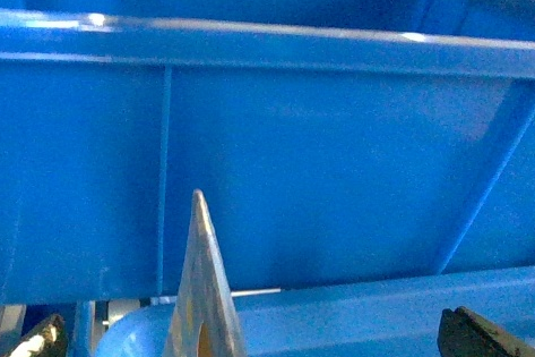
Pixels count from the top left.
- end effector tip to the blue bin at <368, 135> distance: 16.0 centimetres
